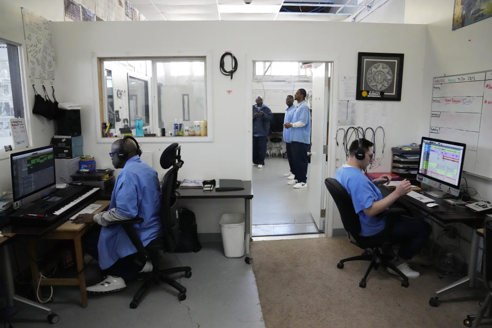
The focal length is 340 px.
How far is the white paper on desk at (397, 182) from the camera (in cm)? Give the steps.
Opposite edges: (385, 185), (416, 185)
Actual span ≈ 30.0 cm
Span in pixels = 416 - 385 = 31 px
Distance = focal length × actual span / span in pixels = 340 × 30.0 / 31 = 329.0 cm
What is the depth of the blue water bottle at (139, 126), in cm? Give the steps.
Opposite edges: (138, 118), (139, 136)
Actual span ≈ 19.0 cm
Span in pixels = √((139 - 138)² + (136 - 118)²) = 18 px
Distance = focal length × actual span / span in pixels = 340 × 19.0 / 18 = 358.9 cm
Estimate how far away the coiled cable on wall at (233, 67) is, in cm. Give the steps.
Opposite edges: (230, 52), (230, 78)
Actual span ≈ 27.1 cm
Span in pixels = 78 - 52 = 26 px
Distance = focal length × actual span / span in pixels = 340 × 27.1 / 26 = 354.4 cm
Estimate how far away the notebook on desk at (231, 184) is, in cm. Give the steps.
Opposite edges: (215, 188), (244, 186)
Actual span ≈ 27.7 cm
Span in pixels = √((244 - 215)² + (188 - 186)²) = 29 px
Distance = focal length × actual span / span in pixels = 340 × 27.7 / 29 = 324.8 cm
